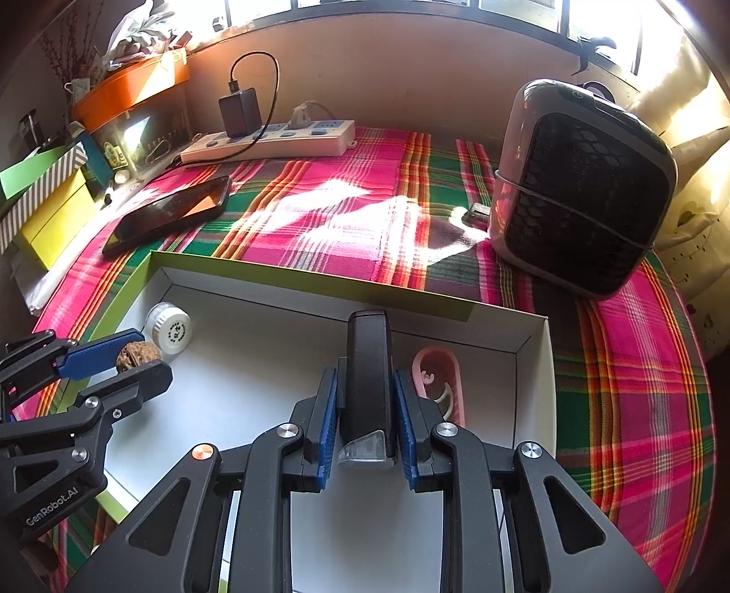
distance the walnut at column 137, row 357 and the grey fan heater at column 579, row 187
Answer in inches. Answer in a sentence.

Measured in 3D, the distance from the walnut at column 137, row 357 to the grey fan heater at column 579, row 187 is 9.9 in.

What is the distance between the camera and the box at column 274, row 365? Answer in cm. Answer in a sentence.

The box at column 274, row 365 lies at roughly 13.9 cm from the camera.

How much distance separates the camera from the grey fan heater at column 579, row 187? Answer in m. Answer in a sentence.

From where the picture was taken, the grey fan heater at column 579, row 187 is about 0.109 m away.

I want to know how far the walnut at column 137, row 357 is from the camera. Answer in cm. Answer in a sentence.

In this image, the depth of the walnut at column 137, row 357 is roughly 10.8 cm.

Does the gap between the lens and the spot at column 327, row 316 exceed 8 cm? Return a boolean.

true

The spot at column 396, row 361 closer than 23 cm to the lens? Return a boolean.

true

